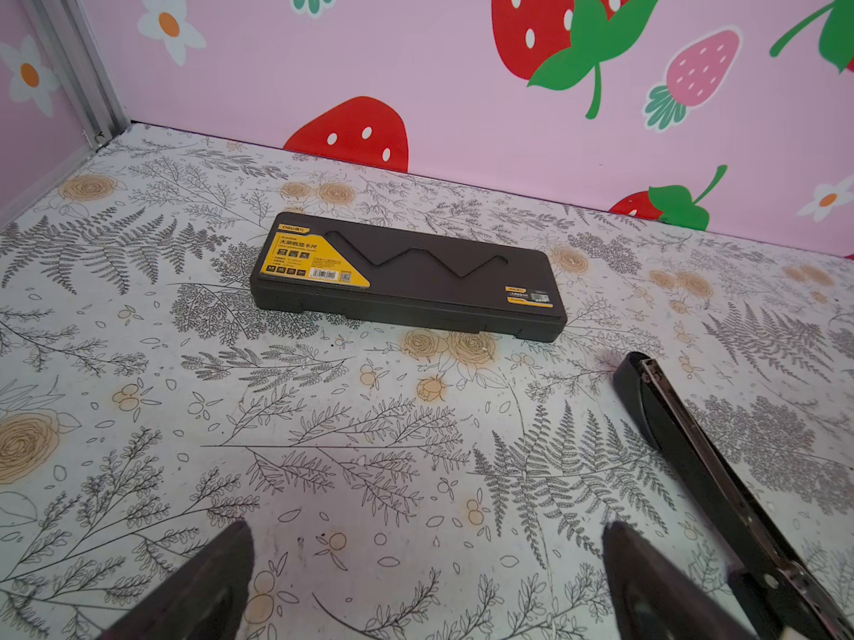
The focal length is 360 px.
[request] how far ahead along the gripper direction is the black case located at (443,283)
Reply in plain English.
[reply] 21.7 centimeters forward.
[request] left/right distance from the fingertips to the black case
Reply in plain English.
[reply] 1.4 centimeters to the right to line up with the black case.
